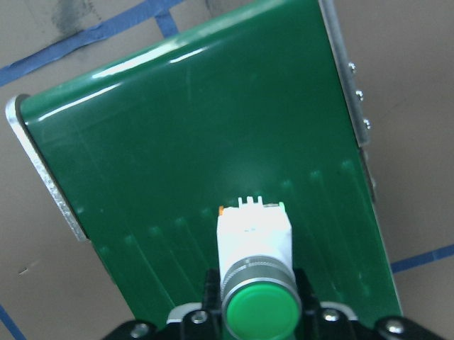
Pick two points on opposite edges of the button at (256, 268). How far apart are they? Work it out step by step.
Physical size: about 3.0 cm
Endpoints: (219, 273), (291, 265)
Size in the image = sqrt((291 - 219)^2 + (273 - 265)^2) = 72 px
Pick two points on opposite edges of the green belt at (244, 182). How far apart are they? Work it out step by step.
Physical size: about 15.4 cm
Endpoints: (75, 231), (360, 149)
Size in the image = sqrt((360 - 75)^2 + (231 - 149)^2) = 297 px
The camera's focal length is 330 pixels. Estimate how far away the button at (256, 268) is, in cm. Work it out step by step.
Depth = focal length * physical size / size in the image = 330 * 3.0 / 72 = 13.8 cm
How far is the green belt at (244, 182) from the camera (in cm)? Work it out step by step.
Depth = focal length * physical size / size in the image = 330 * 15.4 / 297 = 17.1 cm
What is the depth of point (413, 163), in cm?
23.2
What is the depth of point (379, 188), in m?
0.239
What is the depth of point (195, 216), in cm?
17.4
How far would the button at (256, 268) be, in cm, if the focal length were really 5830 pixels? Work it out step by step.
Depth = focal length * physical size / size in the image = 5830 * 3.0 / 72 = 242.9 cm
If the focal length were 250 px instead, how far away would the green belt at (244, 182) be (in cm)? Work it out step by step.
Depth = focal length * physical size / size in the image = 250 * 15.4 / 297 = 13.0 cm
